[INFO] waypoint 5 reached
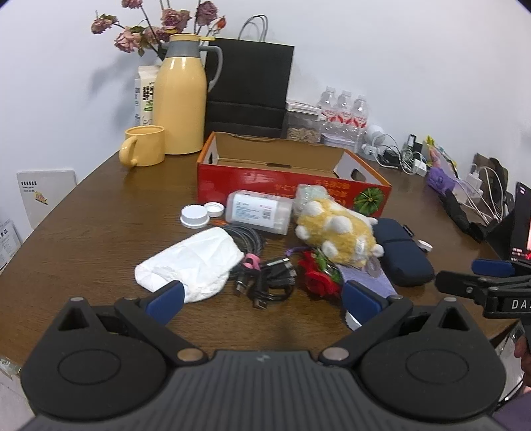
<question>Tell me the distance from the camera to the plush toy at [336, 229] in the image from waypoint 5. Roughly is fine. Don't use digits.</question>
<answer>Two hundred forty-one millimetres.</answer>
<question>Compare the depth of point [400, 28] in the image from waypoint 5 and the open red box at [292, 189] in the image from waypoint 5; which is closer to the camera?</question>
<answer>The open red box at [292, 189] in the image from waypoint 5.</answer>
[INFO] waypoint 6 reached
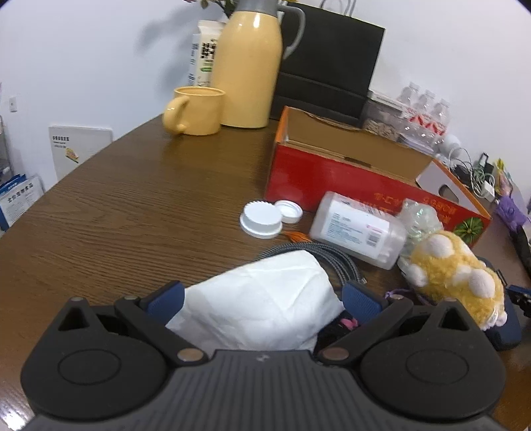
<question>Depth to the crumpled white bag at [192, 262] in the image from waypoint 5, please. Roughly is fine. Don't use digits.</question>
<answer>Two hundred forty-nine millimetres.</answer>
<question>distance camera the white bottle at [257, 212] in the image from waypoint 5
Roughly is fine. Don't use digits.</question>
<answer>Three hundred thirteen millimetres.</answer>
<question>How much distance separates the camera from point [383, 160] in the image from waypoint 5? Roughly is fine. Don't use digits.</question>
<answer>Eight hundred fifty-eight millimetres.</answer>
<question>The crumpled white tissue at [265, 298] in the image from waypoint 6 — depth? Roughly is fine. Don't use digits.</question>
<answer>One hundred fifty-six millimetres.</answer>
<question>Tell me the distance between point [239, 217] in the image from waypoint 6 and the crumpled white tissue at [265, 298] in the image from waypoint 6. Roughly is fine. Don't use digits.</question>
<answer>One hundred twelve millimetres.</answer>
